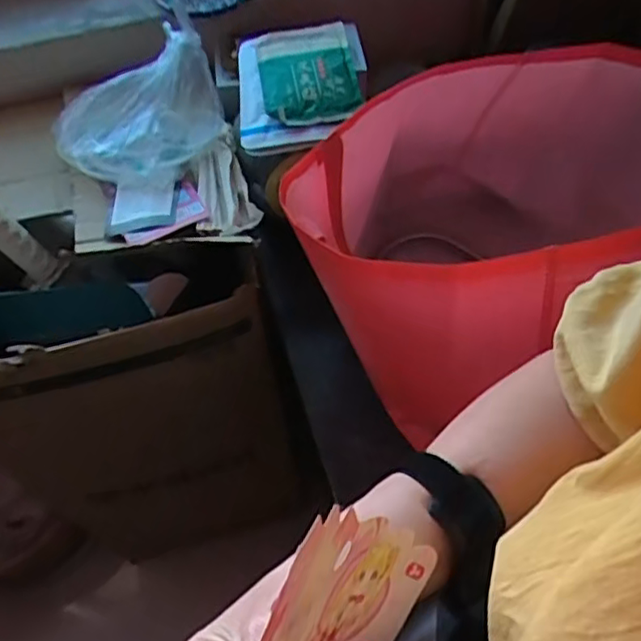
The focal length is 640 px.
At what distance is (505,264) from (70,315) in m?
0.49

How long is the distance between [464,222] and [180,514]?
688mm

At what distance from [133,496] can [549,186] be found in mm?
749

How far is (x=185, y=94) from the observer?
0.73m

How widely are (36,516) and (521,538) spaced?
112.0cm

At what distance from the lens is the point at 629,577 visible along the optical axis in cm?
21.5

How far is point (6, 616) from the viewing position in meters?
1.23

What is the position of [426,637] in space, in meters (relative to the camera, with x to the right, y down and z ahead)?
(0.051, 0.151, 0.306)

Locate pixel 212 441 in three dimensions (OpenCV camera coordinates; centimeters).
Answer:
(-15.7, 17.6, 93.4)

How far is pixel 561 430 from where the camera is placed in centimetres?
35.6

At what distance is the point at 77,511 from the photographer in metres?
0.98

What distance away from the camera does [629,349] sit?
0.974 ft

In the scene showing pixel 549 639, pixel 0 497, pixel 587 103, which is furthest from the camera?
pixel 0 497

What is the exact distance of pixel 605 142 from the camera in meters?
0.70

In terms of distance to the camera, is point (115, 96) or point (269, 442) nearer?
point (115, 96)

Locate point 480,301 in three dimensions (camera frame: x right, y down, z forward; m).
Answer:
(0.114, -0.014, 0.456)

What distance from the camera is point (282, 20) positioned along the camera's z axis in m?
0.86

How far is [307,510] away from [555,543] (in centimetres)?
100.7

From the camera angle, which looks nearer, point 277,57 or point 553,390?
point 553,390

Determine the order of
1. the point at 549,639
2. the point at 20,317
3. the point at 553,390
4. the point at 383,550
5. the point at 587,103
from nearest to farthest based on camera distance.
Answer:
the point at 549,639 → the point at 383,550 → the point at 553,390 → the point at 587,103 → the point at 20,317

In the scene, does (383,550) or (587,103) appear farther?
(587,103)

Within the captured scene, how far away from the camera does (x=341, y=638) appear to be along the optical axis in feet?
0.94

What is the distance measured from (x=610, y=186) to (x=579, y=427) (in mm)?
528
